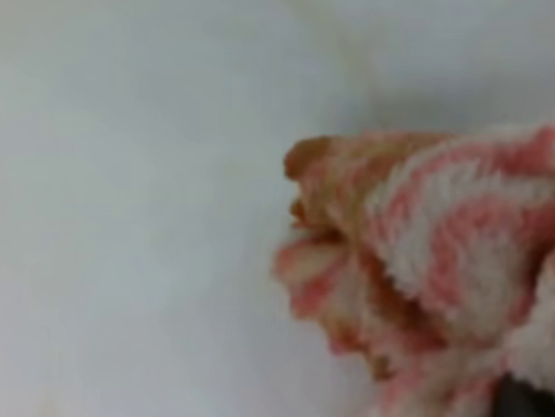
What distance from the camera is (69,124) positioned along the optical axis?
216 mm

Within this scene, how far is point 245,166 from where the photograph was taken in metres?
0.215

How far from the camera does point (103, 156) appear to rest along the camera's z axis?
215 millimetres

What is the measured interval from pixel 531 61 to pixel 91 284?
120mm

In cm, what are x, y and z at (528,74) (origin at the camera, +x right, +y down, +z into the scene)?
(6.1, -3.3, 22.0)

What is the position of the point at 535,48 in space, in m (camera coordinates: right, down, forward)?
(0.063, -0.039, 0.222)

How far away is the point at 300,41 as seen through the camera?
222mm

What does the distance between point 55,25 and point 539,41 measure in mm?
121

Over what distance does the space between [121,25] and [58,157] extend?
0.038 meters

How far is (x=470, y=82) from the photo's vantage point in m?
0.220

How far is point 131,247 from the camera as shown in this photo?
0.689ft

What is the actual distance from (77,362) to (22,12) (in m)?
0.091

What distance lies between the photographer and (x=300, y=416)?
0.663 feet

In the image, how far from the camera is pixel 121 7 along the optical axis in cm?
22.3

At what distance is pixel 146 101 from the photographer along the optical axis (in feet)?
0.715

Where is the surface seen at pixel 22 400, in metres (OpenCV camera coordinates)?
(-0.060, 0.045, 0.202)

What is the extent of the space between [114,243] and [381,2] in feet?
0.296

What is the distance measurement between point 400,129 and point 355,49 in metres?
0.023
